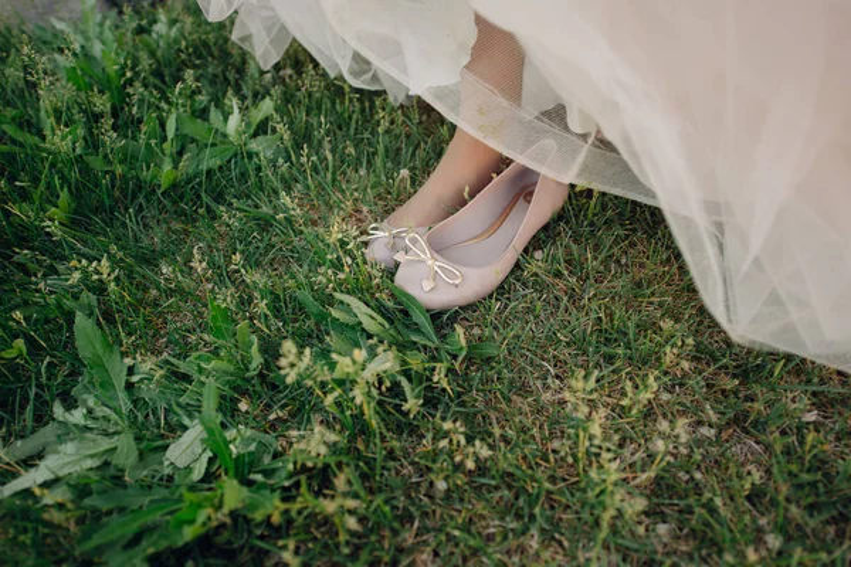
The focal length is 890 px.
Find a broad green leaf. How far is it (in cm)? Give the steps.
Pixel: (102, 363)
Edges: (78, 312), (124, 413)
Size in the image = √((124 − 78)² + (413 − 312)²) = 111 px
True size ≈ 11.1 cm
Depth = focal length × true size ÷ size in the image = 890 × 11.1 ÷ 111 = 89.0 cm
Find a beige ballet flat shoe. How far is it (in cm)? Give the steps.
Pixel: (478, 240)
Edges: (412, 294), (558, 182)
Size in the image = √((558 − 412)² + (294 − 182)²) = 184 px
True size ≈ 20.9 cm
Depth = focal length × true size ÷ size in the image = 890 × 20.9 ÷ 184 = 101.1 cm
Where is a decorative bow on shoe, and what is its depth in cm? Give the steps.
Pixel: (430, 261)
Edges: (404, 243), (457, 285)
Size in the image = √((457 − 404)² + (285 − 243)²) = 68 px
True size ≈ 7.3 cm
Depth = focal length × true size ÷ size in the image = 890 × 7.3 ÷ 68 = 95.5 cm
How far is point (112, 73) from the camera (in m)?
1.173
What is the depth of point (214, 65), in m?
1.264
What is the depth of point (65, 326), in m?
0.952
